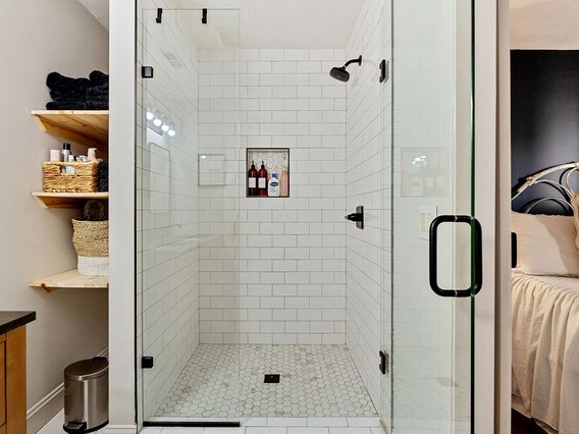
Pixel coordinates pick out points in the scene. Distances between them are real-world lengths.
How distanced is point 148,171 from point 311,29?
1736 mm

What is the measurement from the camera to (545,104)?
2988mm

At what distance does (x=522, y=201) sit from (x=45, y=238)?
335 centimetres

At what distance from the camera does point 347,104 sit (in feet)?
10.6

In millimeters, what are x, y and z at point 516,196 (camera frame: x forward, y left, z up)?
(2963, -1755, 162)

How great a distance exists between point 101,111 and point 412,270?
1718mm

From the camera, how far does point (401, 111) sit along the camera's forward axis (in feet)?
5.19

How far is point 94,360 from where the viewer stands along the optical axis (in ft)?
6.87

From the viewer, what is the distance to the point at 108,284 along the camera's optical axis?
192cm

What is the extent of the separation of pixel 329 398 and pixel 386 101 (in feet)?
5.74

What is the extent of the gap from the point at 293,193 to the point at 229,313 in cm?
146

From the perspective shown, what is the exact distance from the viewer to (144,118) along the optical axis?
1.96 m

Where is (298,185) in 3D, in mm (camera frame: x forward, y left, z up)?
(3308, -75, 273)

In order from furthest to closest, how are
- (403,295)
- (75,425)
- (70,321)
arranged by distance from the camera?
(70,321) → (75,425) → (403,295)

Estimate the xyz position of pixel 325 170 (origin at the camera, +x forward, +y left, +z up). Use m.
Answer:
(3.30, -0.32, 0.41)

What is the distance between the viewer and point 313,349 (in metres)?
3.14

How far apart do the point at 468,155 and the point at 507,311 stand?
51 centimetres

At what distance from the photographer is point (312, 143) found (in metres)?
3.30

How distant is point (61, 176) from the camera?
203 centimetres

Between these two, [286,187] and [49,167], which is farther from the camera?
[286,187]

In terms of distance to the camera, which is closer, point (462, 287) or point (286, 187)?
point (462, 287)

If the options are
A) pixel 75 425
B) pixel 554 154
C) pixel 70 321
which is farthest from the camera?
pixel 554 154

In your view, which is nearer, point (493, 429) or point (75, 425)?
point (493, 429)
